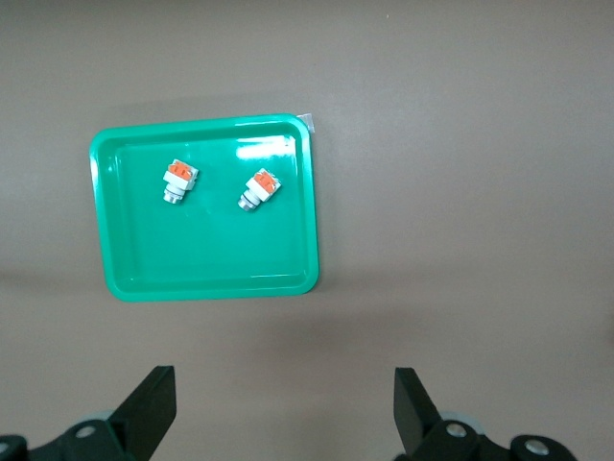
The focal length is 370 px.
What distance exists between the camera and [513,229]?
0.547 meters

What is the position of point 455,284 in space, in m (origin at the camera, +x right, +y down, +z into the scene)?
(0.220, 0.076, 0.563)

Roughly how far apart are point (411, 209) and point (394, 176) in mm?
56

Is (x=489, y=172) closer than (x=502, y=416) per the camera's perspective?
Yes

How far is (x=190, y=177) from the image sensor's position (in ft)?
1.783

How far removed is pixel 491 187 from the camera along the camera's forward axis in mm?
543

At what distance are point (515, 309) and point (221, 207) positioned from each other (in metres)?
0.476

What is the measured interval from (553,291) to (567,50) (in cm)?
34.4

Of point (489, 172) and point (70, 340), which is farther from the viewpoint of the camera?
point (70, 340)

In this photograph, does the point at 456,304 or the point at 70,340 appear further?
the point at 70,340

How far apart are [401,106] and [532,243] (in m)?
0.281

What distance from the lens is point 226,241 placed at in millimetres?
580

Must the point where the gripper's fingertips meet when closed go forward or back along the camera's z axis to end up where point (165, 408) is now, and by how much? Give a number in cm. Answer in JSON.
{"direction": "back", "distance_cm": 2.4}

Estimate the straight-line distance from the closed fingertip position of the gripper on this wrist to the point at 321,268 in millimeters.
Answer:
412

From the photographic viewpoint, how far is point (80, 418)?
0.638 metres

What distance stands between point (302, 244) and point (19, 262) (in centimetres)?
47.4

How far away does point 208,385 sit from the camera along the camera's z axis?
2.009 feet

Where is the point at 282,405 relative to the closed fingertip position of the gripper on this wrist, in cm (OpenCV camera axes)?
(-3.5, 21.8, 44.3)

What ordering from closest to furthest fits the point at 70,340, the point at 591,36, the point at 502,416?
the point at 591,36
the point at 502,416
the point at 70,340

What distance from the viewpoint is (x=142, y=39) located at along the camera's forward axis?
55.4cm

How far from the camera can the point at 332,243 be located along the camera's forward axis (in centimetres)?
56.9

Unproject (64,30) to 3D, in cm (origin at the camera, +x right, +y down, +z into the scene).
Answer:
(-37.3, -31.1, 56.1)

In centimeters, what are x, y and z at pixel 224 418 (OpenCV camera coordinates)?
(-14.2, 30.6, 61.7)

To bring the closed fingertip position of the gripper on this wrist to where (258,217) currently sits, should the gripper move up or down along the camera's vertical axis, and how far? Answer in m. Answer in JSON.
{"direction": "up", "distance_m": 0.089}

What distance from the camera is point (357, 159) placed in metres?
0.552

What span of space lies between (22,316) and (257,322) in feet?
1.325

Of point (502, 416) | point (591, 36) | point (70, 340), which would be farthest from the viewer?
point (70, 340)
